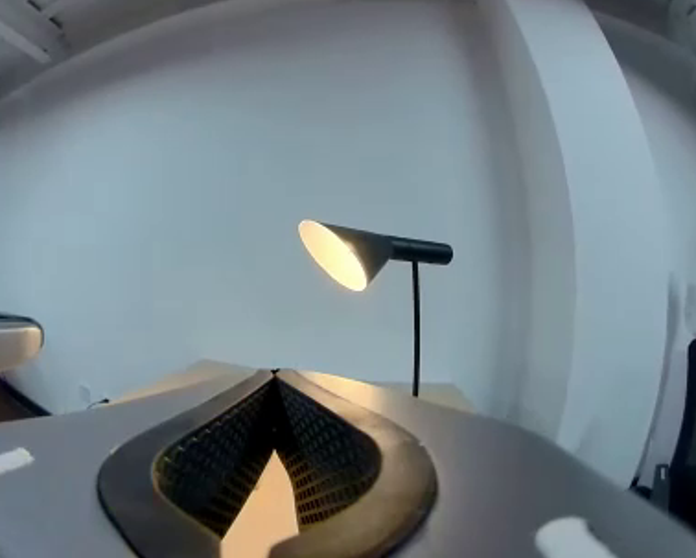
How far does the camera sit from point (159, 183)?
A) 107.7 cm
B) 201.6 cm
A) 107.7 cm
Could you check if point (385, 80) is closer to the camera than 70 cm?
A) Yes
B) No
B) No
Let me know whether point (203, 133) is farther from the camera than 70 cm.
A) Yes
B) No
A) Yes
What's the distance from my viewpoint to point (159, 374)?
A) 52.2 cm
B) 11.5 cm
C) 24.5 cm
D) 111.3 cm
D) 111.3 cm
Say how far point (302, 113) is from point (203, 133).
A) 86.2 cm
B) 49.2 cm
B) 49.2 cm
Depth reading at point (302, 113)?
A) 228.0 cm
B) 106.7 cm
B) 106.7 cm
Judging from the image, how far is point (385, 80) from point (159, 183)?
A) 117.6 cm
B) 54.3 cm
A) 117.6 cm
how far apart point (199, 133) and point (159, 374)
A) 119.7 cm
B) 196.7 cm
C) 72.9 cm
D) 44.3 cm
A) 119.7 cm
